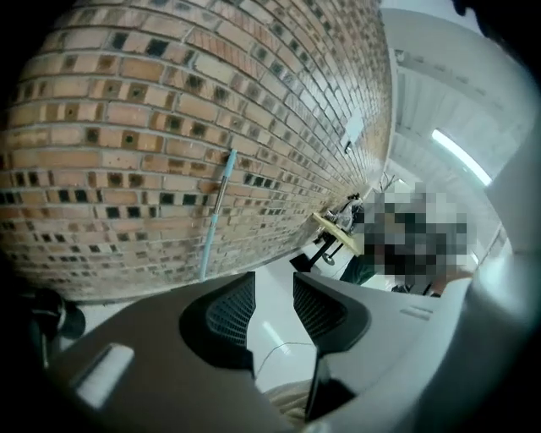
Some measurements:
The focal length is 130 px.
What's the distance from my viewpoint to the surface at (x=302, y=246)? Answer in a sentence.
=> It's 79.6 inches away.
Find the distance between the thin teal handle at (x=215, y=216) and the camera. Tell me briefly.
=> 19.5 inches from the camera.
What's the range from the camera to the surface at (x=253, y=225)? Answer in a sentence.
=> That's 31.3 inches.
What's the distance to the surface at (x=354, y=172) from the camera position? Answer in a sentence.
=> It's 55.7 inches away.
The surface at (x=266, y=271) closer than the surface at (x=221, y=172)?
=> No.
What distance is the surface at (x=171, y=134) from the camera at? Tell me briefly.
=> Looks like 10.4 inches.
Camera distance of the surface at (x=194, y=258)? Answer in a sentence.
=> It's about 25.3 inches away.
